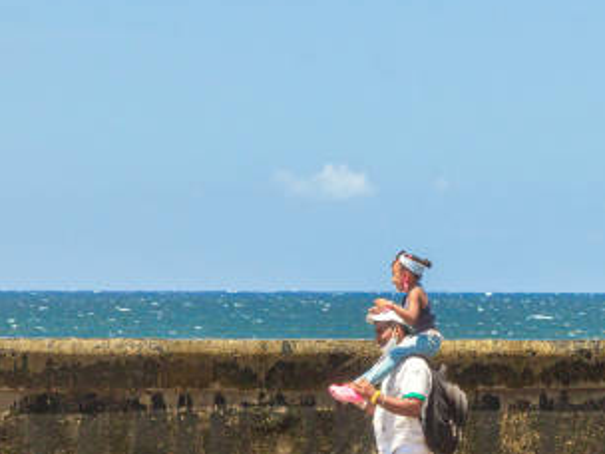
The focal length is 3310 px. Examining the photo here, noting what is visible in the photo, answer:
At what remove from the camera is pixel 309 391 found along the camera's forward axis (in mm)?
19463

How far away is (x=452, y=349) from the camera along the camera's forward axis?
19838 mm

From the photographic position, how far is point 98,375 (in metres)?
19.2

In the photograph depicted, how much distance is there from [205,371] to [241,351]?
253mm

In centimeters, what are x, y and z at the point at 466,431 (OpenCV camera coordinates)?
(97, 121, 1957)

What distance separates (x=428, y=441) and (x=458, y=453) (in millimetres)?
5090

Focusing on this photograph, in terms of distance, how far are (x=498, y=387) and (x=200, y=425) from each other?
1.89 meters

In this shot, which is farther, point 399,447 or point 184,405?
point 184,405

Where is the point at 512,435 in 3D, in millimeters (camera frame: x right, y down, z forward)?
(1257, 1245, 19750)

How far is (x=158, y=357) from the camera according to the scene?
19.3m

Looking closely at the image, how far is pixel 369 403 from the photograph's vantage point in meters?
14.6

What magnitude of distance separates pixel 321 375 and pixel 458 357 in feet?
2.82

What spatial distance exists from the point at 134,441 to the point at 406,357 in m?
4.72

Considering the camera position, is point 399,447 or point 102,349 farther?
point 102,349

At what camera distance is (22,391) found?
62.3 feet

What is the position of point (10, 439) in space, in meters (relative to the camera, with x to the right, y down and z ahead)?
(-1.66, 1.21, 18.86)

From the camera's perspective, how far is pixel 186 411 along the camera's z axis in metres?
19.3

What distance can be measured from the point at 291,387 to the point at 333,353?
0.33 meters

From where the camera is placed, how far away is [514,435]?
64.8ft

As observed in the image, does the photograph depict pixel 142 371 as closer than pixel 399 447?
No

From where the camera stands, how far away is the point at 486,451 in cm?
1967
